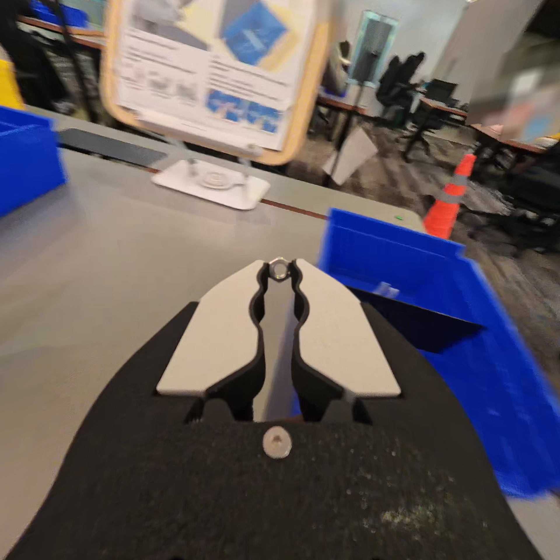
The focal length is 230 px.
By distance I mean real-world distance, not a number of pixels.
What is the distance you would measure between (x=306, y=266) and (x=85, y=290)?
1.030 ft

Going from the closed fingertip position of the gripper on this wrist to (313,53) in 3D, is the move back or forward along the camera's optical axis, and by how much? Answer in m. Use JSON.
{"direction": "forward", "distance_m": 0.223}

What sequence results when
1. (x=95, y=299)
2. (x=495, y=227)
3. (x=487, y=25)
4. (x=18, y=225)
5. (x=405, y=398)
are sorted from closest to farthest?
(x=405, y=398)
(x=95, y=299)
(x=18, y=225)
(x=495, y=227)
(x=487, y=25)

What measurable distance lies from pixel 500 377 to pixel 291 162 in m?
2.907

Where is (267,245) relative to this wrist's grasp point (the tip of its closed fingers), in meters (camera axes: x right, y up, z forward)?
(-0.022, 0.054, 0.287)

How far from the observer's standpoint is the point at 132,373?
0.219 feet

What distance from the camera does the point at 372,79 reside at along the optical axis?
4.963ft

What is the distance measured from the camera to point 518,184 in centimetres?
196.4

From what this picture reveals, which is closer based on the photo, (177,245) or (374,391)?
(374,391)

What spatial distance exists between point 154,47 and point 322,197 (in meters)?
0.419

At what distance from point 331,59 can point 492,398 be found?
2.114m

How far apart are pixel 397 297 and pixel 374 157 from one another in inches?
152.31

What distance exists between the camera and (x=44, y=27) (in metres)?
1.829

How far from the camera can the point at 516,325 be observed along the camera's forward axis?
1.523 meters

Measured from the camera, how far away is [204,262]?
37.0 centimetres

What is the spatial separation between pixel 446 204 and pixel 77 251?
195.6cm

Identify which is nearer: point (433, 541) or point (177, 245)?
point (433, 541)

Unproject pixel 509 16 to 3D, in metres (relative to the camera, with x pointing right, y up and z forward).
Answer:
(4.195, 4.807, 4.286)

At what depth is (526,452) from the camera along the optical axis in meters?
0.200

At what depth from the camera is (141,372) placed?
0.220 feet

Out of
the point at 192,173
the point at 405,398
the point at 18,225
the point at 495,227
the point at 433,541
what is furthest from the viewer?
the point at 495,227

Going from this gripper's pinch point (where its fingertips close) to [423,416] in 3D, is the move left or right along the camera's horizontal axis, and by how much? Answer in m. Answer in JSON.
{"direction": "right", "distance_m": 0.036}

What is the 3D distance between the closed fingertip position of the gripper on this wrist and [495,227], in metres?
3.426

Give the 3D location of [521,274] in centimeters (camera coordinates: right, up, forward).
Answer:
(203.9, 4.8, 198.0)

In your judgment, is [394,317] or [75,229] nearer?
[394,317]

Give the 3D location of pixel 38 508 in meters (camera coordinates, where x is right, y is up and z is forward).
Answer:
(-0.175, -0.165, 0.169)

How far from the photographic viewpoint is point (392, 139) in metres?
4.635
